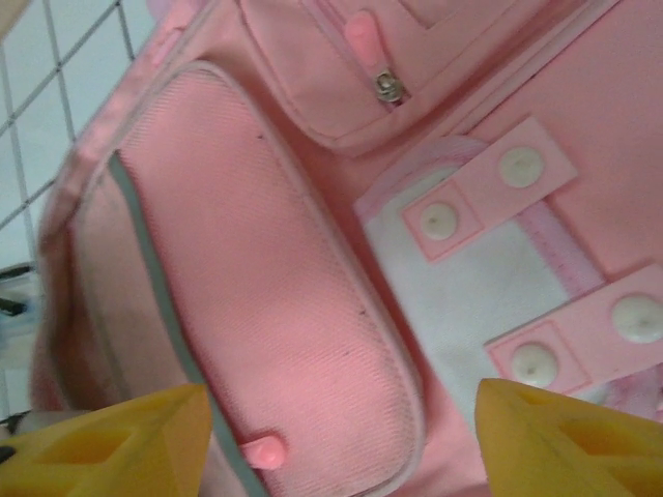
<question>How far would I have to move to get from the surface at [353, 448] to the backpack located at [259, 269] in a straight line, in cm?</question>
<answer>Roughly 8.5 cm.</answer>
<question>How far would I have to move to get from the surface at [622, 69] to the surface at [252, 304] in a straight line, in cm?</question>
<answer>Roughly 16.1 cm.</answer>
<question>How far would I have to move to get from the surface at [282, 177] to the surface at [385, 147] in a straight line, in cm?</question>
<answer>Roughly 4.8 cm.</answer>
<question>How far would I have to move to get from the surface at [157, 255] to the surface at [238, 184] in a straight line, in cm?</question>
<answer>Roughly 6.2 cm.</answer>
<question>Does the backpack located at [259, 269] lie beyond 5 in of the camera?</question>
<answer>Yes.</answer>
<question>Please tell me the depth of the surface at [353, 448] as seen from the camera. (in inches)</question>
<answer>Roughly 6.4 in.</answer>
